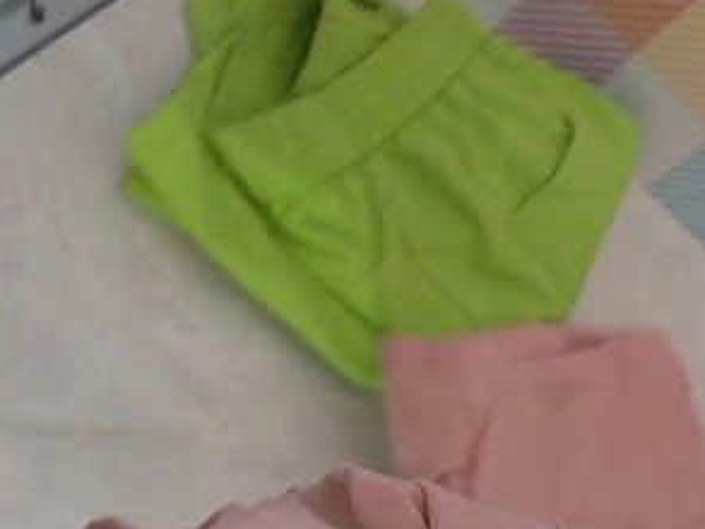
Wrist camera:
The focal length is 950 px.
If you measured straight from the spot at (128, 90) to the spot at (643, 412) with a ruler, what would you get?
37.6 cm

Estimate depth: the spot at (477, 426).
52.5 cm

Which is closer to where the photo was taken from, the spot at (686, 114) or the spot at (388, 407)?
the spot at (388, 407)

